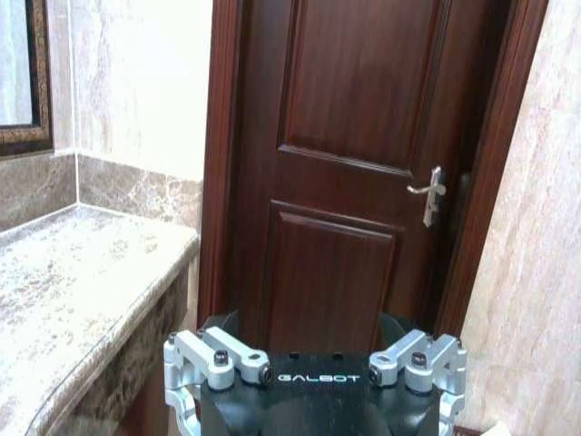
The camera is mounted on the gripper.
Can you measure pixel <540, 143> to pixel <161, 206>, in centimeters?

109.9

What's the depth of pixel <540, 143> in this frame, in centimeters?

80.4

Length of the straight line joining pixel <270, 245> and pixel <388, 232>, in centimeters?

39.5

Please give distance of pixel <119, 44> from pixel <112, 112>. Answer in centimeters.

14.6

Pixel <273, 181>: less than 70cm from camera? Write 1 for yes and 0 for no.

0

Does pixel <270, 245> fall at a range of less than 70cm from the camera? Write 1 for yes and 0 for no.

0

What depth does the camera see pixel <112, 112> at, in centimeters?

87.1

